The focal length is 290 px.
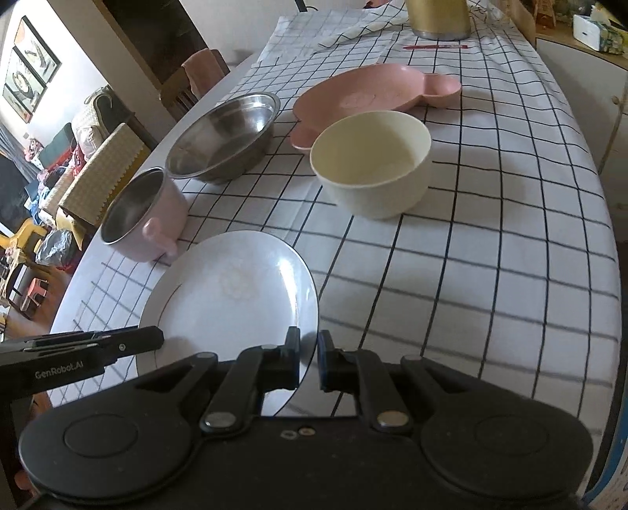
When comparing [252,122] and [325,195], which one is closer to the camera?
[325,195]

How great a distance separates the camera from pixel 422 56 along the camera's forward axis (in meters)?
0.421

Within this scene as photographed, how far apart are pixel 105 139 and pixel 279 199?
208.2cm

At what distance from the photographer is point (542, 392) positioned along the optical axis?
15.0 centimetres

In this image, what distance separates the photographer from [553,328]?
16.7 cm

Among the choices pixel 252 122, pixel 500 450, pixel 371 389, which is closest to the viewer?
pixel 500 450

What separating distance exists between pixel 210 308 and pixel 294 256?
0.246 feet

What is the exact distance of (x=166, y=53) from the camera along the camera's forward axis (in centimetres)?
237.7

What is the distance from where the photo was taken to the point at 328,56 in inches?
20.97

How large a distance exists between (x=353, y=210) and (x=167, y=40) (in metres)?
3.639

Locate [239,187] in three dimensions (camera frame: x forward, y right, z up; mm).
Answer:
(377, -94, 108)

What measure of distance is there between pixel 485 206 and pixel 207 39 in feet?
4.829

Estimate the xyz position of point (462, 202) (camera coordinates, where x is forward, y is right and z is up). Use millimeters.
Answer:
(252, 150, 63)

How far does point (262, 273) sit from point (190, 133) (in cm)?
36.2

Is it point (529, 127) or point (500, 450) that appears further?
point (529, 127)

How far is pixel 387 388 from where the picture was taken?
7.0 cm

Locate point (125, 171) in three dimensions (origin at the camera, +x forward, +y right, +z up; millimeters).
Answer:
(1683, -1284, 672)

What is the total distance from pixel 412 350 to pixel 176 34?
3.786 meters

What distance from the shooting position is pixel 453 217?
24.7 centimetres

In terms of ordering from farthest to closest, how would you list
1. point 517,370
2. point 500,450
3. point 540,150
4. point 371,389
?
1. point 540,150
2. point 517,370
3. point 371,389
4. point 500,450

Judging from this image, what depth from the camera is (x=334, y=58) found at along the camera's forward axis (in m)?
0.517

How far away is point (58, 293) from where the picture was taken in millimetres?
2001

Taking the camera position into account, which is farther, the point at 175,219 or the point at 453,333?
the point at 175,219
